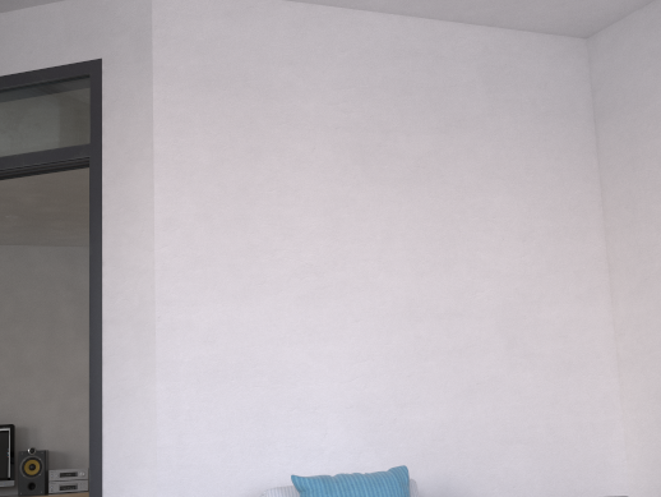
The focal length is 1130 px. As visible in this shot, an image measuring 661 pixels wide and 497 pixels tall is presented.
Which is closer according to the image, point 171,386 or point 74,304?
point 171,386

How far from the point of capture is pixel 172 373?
465cm

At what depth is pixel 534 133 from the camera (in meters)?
5.56

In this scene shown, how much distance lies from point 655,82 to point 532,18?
0.68 m

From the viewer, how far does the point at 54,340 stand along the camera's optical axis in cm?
927

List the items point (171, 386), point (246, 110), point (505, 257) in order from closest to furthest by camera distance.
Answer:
point (171, 386) < point (246, 110) < point (505, 257)

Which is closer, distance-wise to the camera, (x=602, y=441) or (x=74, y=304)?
(x=602, y=441)

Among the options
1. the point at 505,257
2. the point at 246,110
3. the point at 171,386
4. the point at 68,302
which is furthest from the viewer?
the point at 68,302

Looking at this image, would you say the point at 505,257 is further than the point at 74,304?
No

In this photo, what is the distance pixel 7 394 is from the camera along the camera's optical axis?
9066 mm

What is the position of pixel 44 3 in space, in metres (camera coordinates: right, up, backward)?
(-1.27, 1.09, -5.07)

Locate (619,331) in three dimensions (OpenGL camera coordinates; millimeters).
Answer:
(1418, -407, -5509)

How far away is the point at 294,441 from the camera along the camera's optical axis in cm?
480

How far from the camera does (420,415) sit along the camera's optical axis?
505 cm

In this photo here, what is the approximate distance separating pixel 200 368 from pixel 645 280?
215 cm

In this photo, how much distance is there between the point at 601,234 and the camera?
221 inches

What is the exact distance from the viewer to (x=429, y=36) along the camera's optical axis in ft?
17.8

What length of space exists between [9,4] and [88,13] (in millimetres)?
379

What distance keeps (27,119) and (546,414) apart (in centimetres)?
272

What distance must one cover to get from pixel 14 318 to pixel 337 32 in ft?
16.3

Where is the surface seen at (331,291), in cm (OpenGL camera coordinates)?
(0, -19, -498)

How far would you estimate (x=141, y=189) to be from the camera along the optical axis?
15.6ft

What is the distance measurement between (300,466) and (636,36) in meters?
2.61
